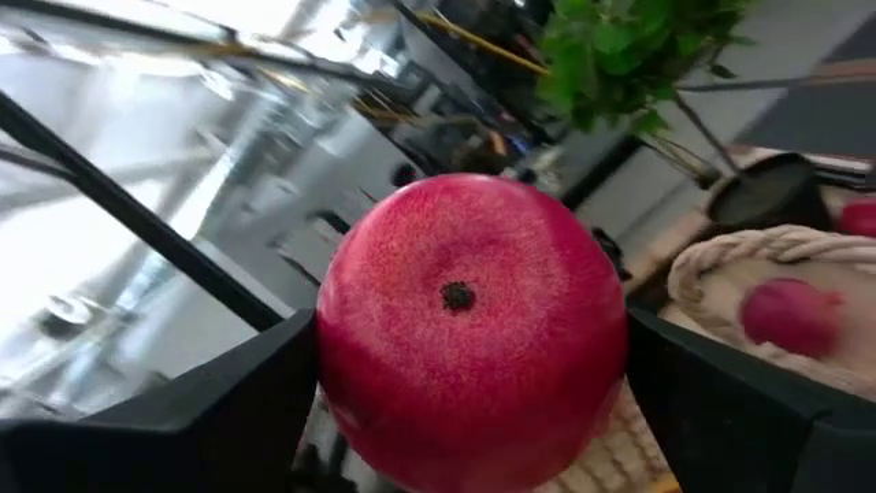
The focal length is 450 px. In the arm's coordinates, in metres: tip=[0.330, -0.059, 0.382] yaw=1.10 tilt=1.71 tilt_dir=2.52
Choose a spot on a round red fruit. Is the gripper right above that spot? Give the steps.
Round red fruit: pixel (471, 329)
Spot straight below the gripper: (477, 325)
Offset right in the picture ≈ 0.003 m
Offset up in the picture ≈ -0.023 m
Picture right, in the arm's axes = (cos(yaw), sin(yaw)) = (cos(1.10), sin(1.10)) = (0.454, 0.891)
Picture up, in the arm's axes = (-sin(yaw), cos(yaw)) = (-0.891, 0.454)
Move = offset right × picture right + offset up × picture up = 0.003 × (0.454, 0.891) + (-0.023) × (-0.891, 0.454) = (0.022, -0.008) m
Goal = tip + move = (0.330, -0.059) + (0.022, -0.008) = (0.352, -0.067) m
Distance to move = √(0.022² + (-0.008)²) = 0.023 m
Lined up (within 0.02 m)? 0.023 ≥ 0.02, so no
